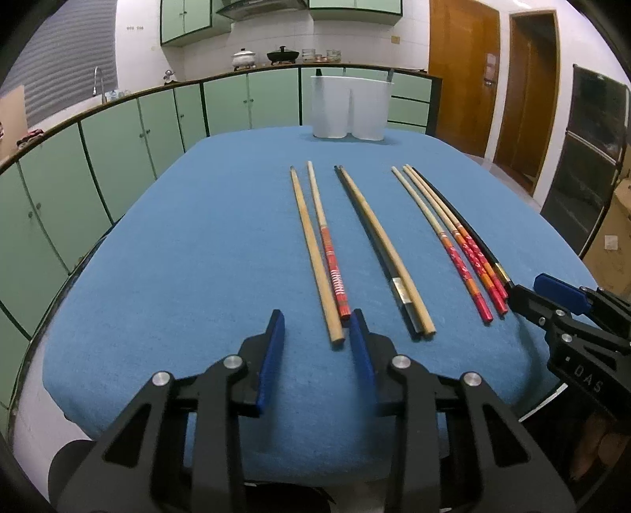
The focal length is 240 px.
Judge whether point x=427, y=96 lies more than 1100 mm away from the camera. yes
Tell me the distance from the viewpoint to the white two-compartment holder at x=349, y=106. Reply in plain English. Seen from the camera, the white two-compartment holder at x=349, y=106 lies at a depth of 374 mm.
What is the distance between the camera and the blue table at x=196, y=257? Reply in plain English. In this image, the depth of the blue table at x=196, y=257 is roughly 169 mm.
